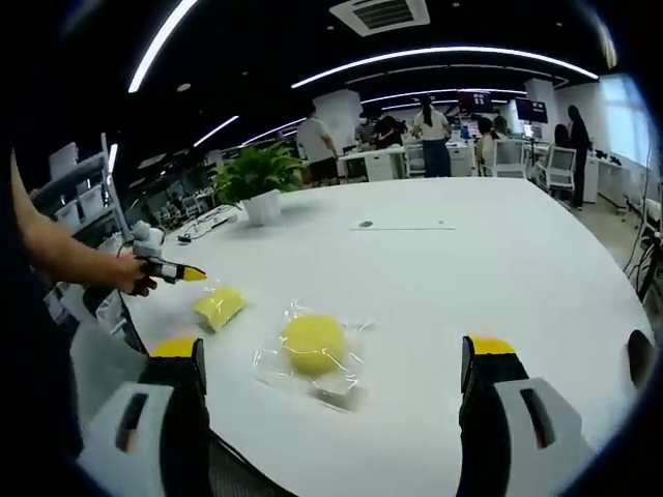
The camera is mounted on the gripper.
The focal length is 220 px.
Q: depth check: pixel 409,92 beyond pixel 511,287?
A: Yep.
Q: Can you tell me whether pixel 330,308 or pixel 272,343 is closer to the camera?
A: Pixel 272,343 is closer.
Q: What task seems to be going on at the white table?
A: Handling bagged items with grippers
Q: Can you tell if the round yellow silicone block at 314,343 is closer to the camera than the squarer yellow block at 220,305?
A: Yep.
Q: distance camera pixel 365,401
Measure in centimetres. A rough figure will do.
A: That's 19 centimetres.
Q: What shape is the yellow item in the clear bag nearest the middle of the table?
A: Roughly round
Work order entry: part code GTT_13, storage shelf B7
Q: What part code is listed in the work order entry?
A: GTT_13
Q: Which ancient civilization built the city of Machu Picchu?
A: Machu Picchu was built by the Inca.
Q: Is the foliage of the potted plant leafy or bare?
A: Leafy
